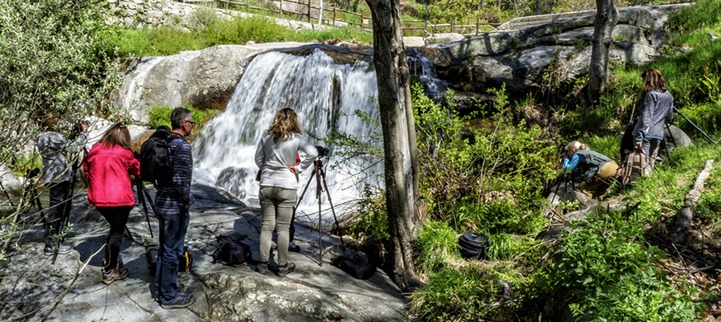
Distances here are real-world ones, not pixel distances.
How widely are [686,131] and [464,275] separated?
6184mm

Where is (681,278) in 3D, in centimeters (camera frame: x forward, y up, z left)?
(305, -87, -237)

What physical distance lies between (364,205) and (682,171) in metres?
4.62

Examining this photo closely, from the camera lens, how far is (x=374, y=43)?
15.0 feet

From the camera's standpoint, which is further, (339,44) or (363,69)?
(339,44)

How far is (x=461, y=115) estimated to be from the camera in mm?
10219

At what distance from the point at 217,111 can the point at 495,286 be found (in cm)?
1221

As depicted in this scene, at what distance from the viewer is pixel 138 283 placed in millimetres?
4434

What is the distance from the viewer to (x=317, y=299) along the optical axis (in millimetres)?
4117

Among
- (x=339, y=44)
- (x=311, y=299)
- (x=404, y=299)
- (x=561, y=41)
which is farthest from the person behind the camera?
(x=339, y=44)

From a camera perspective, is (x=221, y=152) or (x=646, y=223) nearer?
(x=646, y=223)

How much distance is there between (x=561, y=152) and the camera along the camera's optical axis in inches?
345

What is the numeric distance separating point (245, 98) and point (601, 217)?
1188 centimetres

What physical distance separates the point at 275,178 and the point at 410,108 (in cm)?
174

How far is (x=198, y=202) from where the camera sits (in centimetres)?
820

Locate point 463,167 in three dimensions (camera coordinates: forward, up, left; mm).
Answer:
(6684, -110, -1665)

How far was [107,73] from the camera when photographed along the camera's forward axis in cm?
446

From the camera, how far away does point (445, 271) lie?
15.6 ft

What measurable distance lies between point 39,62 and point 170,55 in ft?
43.2

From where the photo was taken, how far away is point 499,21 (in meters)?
33.5

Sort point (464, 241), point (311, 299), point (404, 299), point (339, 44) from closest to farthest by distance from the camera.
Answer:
point (311, 299), point (404, 299), point (464, 241), point (339, 44)

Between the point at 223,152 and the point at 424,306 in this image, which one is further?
the point at 223,152

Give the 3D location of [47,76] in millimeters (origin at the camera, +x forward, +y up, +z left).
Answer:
(4199, 859, 3180)
